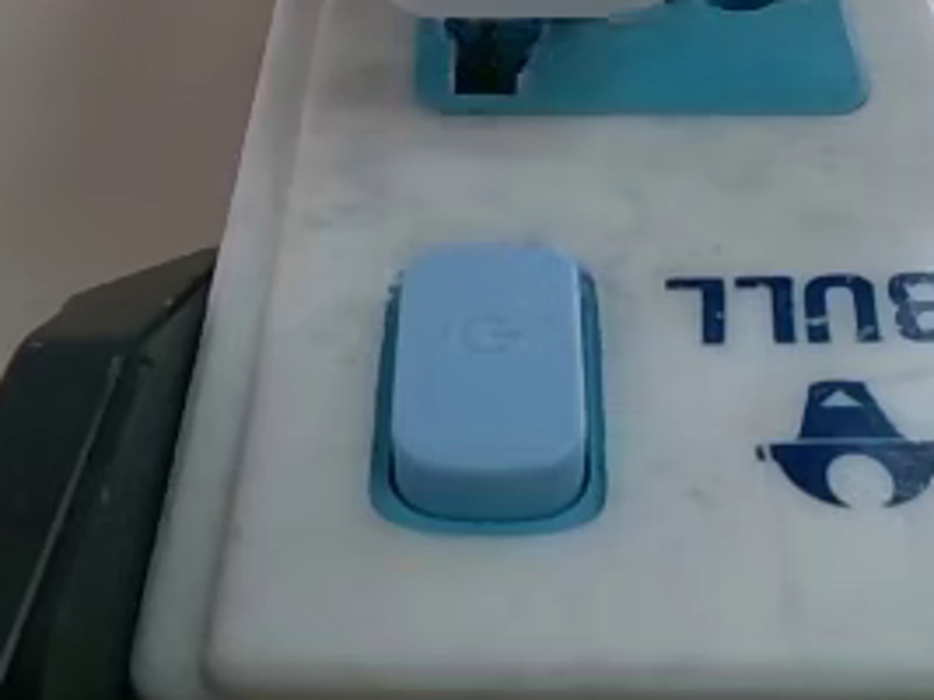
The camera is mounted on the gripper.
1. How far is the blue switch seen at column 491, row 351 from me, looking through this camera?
8.2 cm
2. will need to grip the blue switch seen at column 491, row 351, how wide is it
1.2 cm
